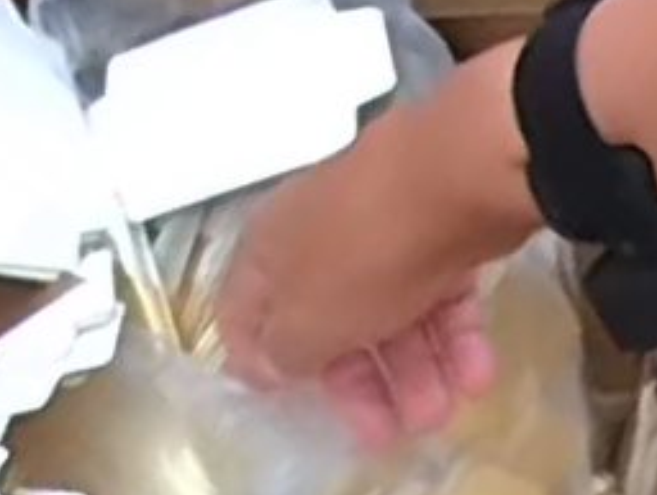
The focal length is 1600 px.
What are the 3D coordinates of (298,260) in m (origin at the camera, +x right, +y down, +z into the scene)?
(-0.009, 0.004, 0.482)

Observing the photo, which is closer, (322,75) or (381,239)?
(381,239)

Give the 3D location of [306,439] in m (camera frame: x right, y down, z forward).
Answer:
(-0.007, 0.065, 0.537)

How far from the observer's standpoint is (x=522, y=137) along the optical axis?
408mm

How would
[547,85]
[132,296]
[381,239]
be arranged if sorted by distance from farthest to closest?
1. [132,296]
2. [381,239]
3. [547,85]

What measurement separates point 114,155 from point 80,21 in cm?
5.8

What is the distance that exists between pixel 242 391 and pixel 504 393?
0.101 meters

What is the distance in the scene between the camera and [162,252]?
619mm

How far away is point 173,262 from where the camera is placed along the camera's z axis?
0.620m

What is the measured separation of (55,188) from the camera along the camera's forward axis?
0.606 m

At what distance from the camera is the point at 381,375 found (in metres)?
0.543

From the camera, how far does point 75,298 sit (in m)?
0.566

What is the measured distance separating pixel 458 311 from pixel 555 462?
0.265ft

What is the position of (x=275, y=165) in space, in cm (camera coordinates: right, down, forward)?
(-2.0, -3.1, 61.4)

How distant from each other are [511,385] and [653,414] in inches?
2.05

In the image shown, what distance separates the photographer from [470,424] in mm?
578

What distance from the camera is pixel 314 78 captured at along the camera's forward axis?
0.619 metres

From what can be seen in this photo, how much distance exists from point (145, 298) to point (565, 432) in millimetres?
163

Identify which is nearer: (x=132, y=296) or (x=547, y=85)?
(x=547, y=85)

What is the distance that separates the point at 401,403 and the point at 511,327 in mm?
61

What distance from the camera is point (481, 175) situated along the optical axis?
16.66 inches

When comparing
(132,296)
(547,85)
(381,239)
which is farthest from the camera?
(132,296)
